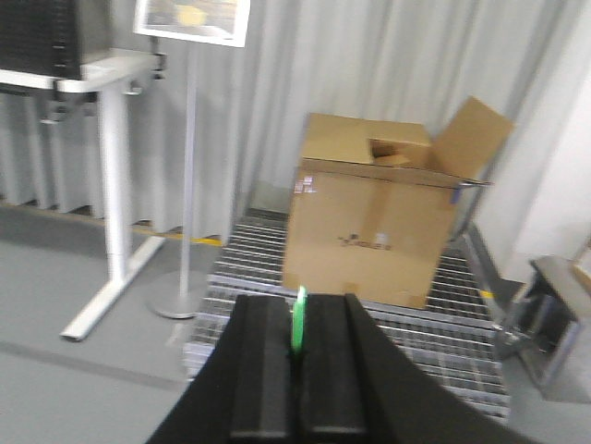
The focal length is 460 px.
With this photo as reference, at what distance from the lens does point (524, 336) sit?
1.685m

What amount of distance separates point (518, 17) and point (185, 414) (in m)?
1.842

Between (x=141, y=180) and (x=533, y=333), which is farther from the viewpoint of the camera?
(x=141, y=180)

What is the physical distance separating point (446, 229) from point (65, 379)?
3.987 ft

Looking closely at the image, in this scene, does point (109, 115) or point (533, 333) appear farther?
point (533, 333)

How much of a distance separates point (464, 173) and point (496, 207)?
0.709 m

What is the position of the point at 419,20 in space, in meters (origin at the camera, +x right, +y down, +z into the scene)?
(0.463, -0.685, 1.689)

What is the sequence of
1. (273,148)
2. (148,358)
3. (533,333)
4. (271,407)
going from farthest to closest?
1. (273,148)
2. (533,333)
3. (148,358)
4. (271,407)

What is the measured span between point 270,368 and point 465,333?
157.2 cm

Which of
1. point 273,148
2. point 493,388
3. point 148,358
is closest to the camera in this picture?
point 493,388

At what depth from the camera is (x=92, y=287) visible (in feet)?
5.719

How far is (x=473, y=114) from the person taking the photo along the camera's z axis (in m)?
1.520

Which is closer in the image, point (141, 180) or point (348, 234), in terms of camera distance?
point (348, 234)

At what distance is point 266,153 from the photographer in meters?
2.022

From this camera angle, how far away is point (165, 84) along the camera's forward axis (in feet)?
6.064

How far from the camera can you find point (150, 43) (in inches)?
62.94

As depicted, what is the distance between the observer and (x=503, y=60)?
1.655 meters

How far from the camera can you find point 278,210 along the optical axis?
2.139 metres

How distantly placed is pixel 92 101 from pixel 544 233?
5.639ft

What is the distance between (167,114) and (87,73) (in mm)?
687

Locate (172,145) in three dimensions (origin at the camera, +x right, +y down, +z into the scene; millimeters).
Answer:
(-524, -263, 1965)

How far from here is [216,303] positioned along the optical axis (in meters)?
1.502

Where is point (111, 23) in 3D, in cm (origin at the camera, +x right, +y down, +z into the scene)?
(-55.5, -55.7, 139.7)
